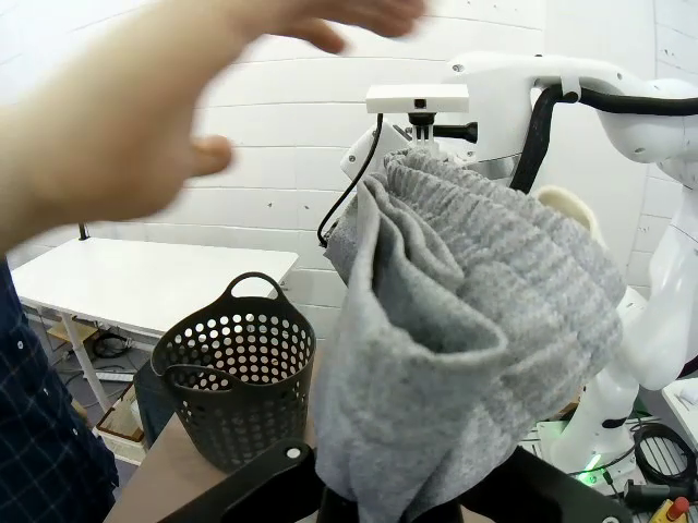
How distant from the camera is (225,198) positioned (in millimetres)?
1685

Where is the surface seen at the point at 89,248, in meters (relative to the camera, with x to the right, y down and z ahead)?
(-1.062, -0.073, 1.393)

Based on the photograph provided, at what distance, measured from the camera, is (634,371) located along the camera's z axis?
1.664 feet

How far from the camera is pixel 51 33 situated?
56.96 inches

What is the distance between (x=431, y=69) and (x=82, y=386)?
88.59 inches

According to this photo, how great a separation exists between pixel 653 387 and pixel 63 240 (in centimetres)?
263.1

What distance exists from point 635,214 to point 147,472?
1962 mm

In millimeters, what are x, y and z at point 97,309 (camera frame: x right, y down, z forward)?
(-719, 125, 977)

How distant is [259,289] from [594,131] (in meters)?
1.452

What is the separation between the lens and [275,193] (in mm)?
1652

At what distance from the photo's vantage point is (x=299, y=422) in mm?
565

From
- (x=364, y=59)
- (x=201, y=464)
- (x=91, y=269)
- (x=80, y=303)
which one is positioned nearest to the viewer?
(x=201, y=464)

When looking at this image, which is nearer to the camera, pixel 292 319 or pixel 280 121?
pixel 292 319

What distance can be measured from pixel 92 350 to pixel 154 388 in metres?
1.250

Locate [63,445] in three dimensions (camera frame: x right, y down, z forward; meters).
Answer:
(-0.391, 0.247, 0.404)

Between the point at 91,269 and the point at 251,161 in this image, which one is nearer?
the point at 91,269

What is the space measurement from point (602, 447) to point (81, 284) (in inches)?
59.03

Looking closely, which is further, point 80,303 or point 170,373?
point 80,303

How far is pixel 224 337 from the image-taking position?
63.5 centimetres

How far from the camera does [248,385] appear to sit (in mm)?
448

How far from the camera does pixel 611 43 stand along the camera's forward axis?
1226 mm

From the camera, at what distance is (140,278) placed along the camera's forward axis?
3.813 feet

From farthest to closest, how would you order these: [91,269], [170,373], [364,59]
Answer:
1. [364,59]
2. [91,269]
3. [170,373]
